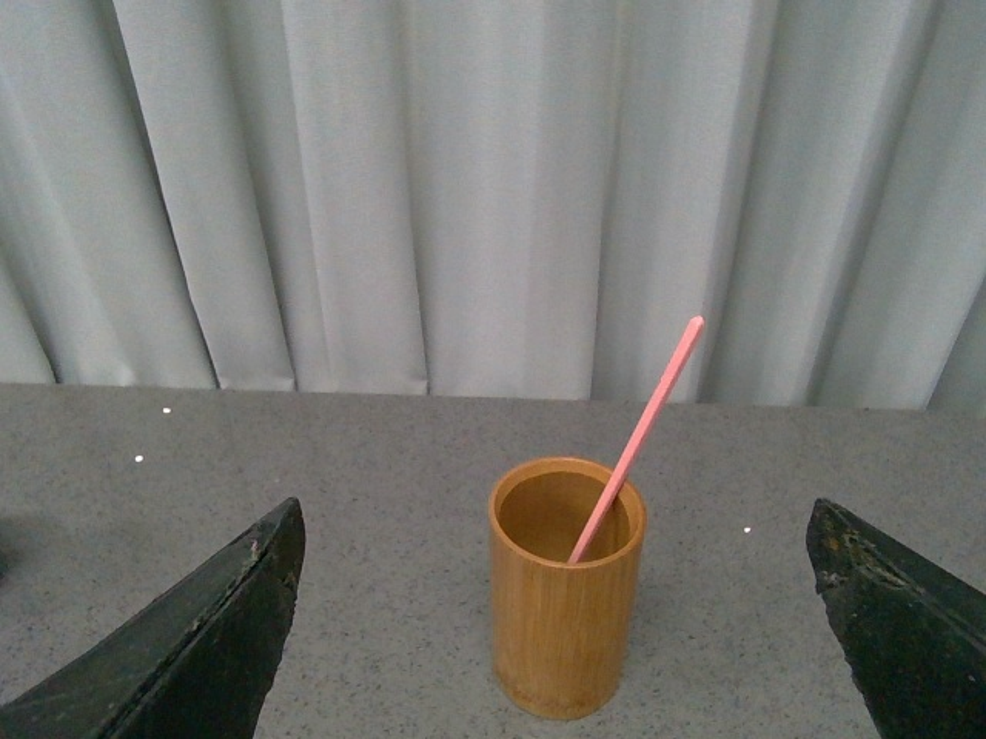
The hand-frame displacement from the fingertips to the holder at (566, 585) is 26 mm right, 162 mm down and 127 mm forward.
